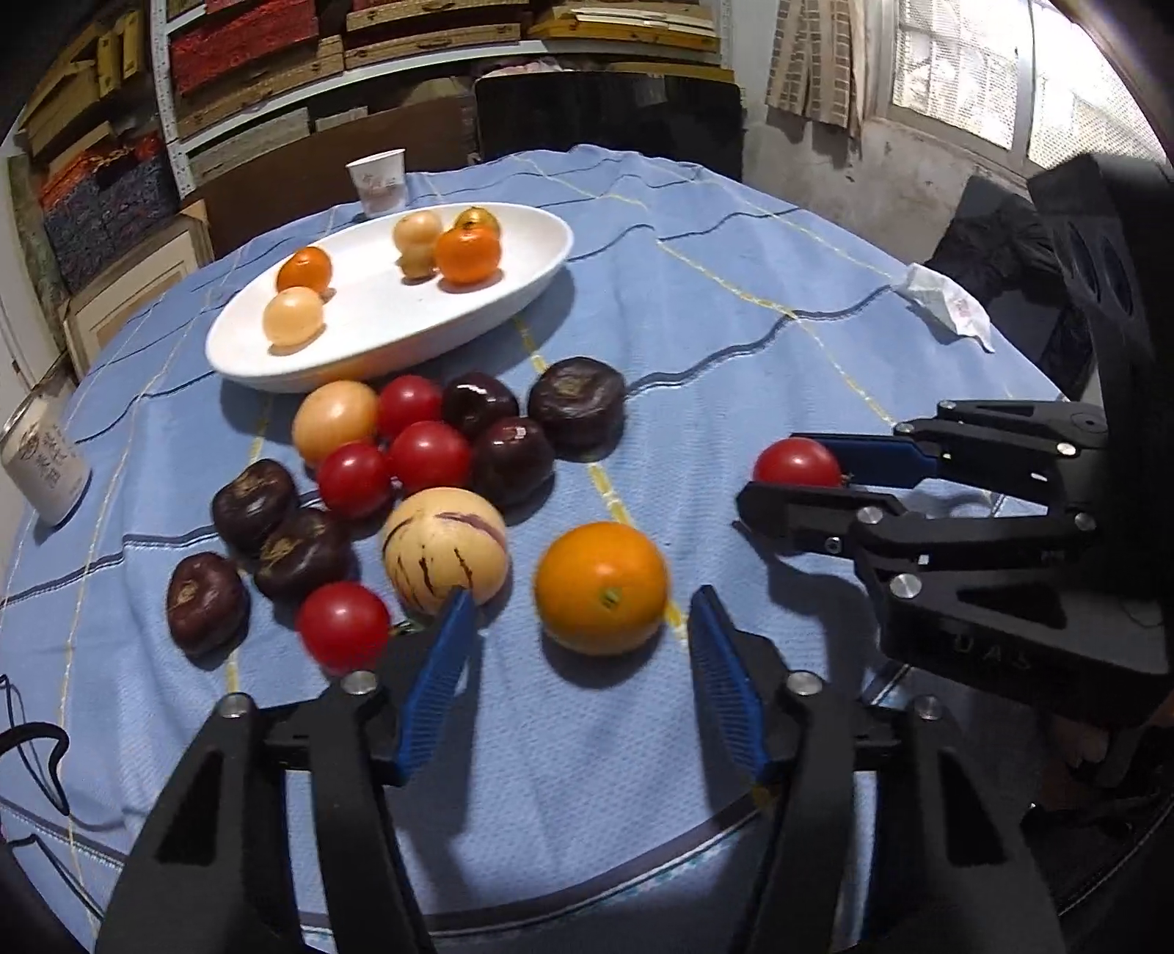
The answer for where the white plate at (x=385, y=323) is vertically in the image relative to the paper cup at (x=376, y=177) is down.
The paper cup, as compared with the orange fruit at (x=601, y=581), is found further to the left in the image.
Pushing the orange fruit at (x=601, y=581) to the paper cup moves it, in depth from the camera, farther
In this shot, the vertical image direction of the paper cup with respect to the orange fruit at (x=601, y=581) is up.
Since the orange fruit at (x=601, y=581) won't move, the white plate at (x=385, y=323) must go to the right in the image to meet it.
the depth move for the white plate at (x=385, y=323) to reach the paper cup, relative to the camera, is farther
